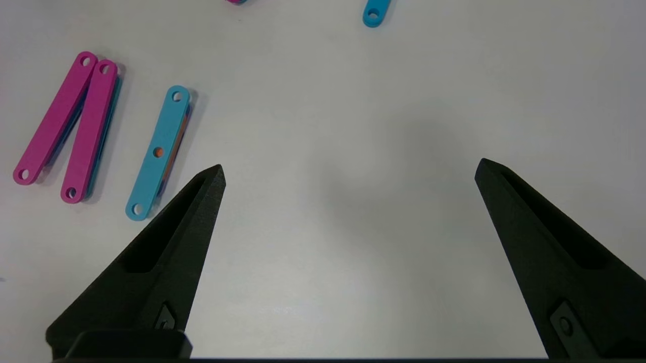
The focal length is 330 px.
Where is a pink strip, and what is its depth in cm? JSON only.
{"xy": [37, 155], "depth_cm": 28.0}
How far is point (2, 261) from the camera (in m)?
0.281
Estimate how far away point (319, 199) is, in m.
0.269
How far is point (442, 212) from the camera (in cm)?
26.1
